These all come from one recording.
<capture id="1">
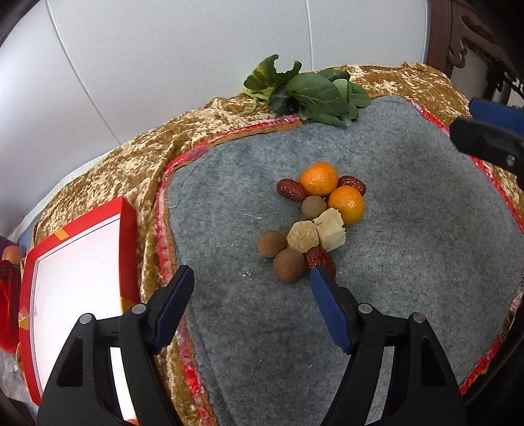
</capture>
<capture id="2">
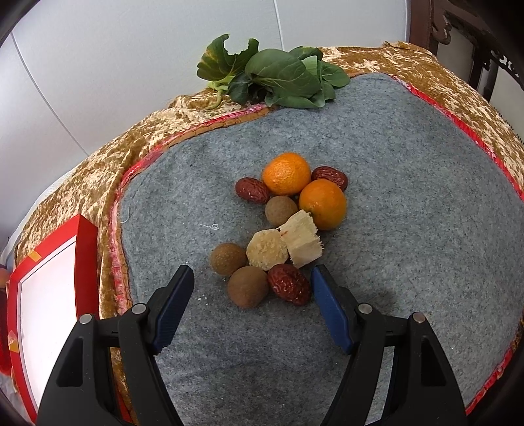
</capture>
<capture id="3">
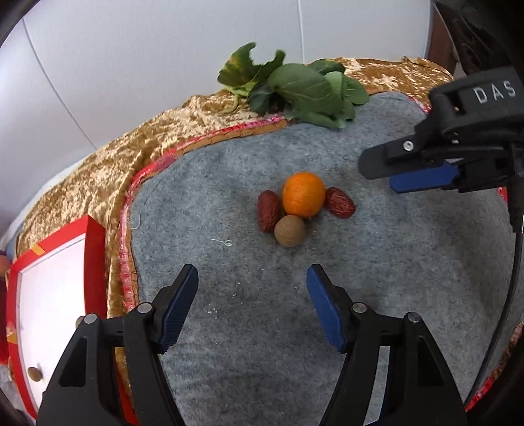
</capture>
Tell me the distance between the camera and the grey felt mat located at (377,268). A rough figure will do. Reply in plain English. The grey felt mat located at (377,268) is at a depth of 118mm.
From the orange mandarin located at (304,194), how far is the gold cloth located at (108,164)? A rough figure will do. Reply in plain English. The distance of the orange mandarin located at (304,194) from the gold cloth located at (108,164) is about 253mm.
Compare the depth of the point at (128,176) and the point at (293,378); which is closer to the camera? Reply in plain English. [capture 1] Of the point at (128,176) and the point at (293,378), the lower depth value goes to the point at (293,378).
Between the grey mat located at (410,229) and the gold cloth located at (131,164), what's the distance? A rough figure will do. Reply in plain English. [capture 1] A straight line from the grey mat located at (410,229) to the gold cloth located at (131,164) would be 346mm long.
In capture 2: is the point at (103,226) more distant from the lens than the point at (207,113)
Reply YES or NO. NO
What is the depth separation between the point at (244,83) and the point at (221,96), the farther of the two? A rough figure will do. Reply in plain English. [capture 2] With the point at (244,83) set to zero depth, the point at (221,96) sits at 76mm.
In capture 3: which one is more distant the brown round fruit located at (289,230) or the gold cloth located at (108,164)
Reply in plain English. Of the two, the brown round fruit located at (289,230) and the gold cloth located at (108,164), the farther is the gold cloth.
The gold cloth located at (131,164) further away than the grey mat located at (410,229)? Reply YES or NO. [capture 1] YES
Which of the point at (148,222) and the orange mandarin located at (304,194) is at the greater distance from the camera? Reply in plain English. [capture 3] Ranking the point at (148,222) and the orange mandarin located at (304,194) by depth, the farther comes out as the point at (148,222).
